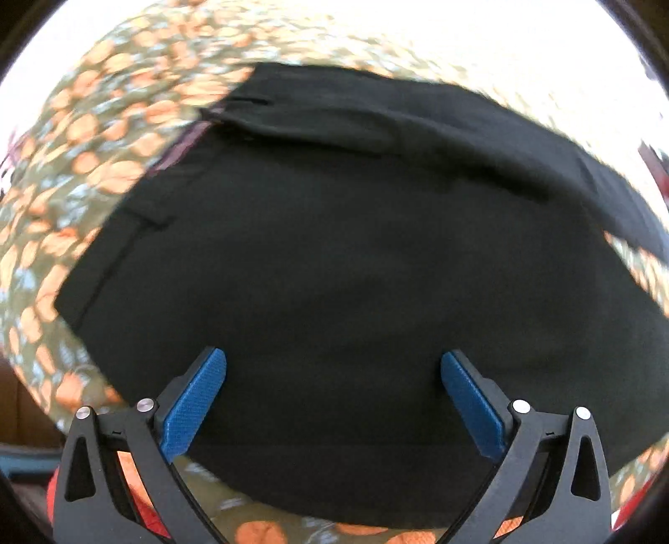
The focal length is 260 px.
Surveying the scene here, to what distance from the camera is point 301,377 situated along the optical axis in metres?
0.10

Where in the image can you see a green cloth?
[84, 138]

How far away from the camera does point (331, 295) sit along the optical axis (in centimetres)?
12.1

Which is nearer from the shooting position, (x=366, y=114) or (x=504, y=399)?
(x=504, y=399)

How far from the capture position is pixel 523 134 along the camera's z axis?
0.21m

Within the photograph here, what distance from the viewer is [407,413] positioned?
0.10m

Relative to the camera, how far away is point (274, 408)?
3.88 inches

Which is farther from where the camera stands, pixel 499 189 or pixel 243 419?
pixel 499 189

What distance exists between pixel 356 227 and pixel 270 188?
59 millimetres

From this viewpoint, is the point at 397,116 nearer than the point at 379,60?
Yes

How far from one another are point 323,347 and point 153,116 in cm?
31.1

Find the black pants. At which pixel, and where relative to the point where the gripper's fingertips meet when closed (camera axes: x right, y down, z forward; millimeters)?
(334, 260), offset (2, -43, -2)

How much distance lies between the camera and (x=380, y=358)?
0.357 feet

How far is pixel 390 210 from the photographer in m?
0.14

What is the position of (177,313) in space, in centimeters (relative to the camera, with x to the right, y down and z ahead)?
(-7.9, 1.8, 11.4)

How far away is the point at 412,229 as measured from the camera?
0.14 m

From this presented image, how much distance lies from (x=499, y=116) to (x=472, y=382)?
0.32 metres

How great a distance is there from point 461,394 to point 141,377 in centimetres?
14.8

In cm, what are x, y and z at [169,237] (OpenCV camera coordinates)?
(-9.7, -2.4, 13.2)
